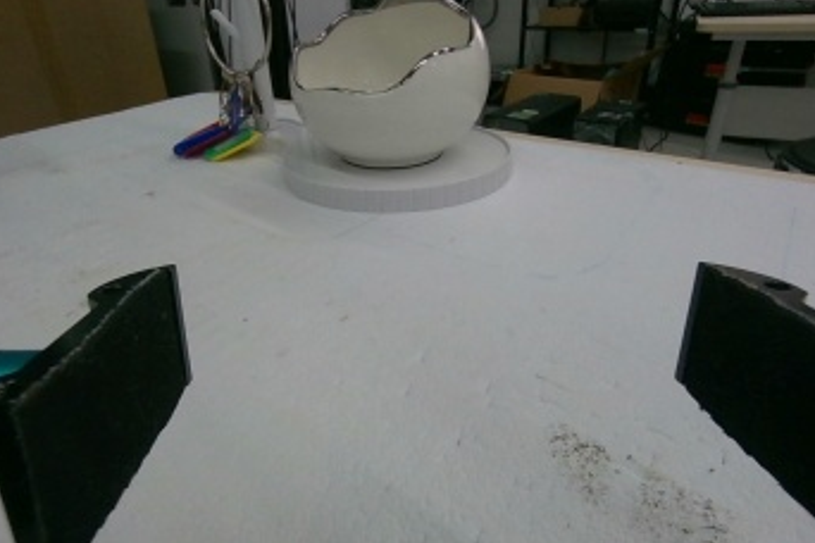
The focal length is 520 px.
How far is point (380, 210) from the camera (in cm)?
31.9
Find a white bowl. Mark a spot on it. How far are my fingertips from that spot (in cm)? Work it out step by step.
Where the fingertips would meet: pixel (416, 293), depth ≈ 11.2 cm
White bowl: pixel (392, 67), depth ≈ 38.9 cm
Ahead = object depth - fingertip depth = 38.9 - 11.2 = 27.7 cm
Right of the fingertips ≈ 0.3 cm
Down from the fingertips ≈ -15.4 cm
Straight-line distance = √(ahead² + right² + down²) = √(27.7² + 0.3² + (-15.4)²) = 31.7 cm
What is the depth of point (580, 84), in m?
2.405
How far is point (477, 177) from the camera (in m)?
0.328
